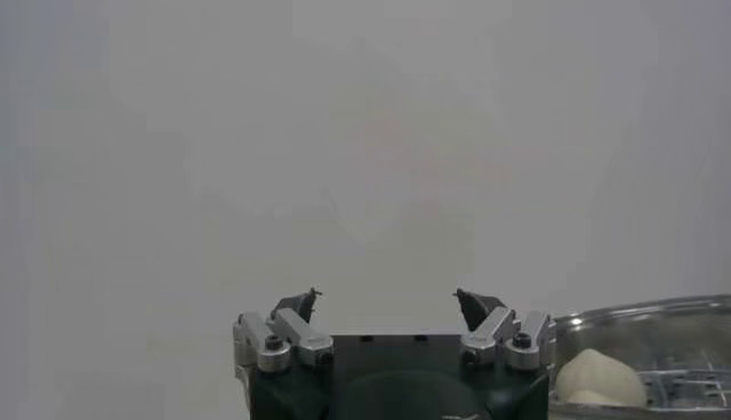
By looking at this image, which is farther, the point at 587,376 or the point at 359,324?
the point at 359,324

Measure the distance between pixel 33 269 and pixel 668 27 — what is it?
39.45 inches

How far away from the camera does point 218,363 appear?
0.52m

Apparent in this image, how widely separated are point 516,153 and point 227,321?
486 mm

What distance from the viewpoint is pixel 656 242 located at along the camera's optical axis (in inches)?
24.32

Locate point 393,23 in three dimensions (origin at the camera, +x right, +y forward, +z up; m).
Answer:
(0.041, 0.553, 0.284)

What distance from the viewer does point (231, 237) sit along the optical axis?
52.3 centimetres

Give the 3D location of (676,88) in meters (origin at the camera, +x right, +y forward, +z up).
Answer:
(0.500, 0.600, 0.205)

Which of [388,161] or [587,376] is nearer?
[587,376]

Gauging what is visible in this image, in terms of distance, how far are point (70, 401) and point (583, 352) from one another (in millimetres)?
637

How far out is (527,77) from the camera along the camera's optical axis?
0.57 meters

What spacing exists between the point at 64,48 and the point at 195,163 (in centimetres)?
22.8

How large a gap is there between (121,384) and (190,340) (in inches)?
4.12

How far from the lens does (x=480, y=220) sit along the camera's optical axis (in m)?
0.57

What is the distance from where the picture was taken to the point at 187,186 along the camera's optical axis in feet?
1.70

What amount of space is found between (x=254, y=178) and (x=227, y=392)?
0.30 metres

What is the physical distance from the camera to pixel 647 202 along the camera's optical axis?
60.7 cm

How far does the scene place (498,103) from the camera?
22.34 inches

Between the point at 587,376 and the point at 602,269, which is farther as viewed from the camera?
the point at 602,269

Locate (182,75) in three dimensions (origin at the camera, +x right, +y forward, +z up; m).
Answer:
(-0.254, 0.518, 0.194)

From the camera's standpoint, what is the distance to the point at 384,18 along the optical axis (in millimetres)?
551
